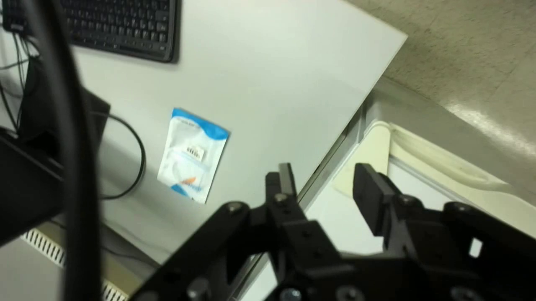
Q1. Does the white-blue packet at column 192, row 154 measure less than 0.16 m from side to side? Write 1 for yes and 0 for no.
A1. 1

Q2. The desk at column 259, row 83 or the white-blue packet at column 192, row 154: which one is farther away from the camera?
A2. white-blue packet

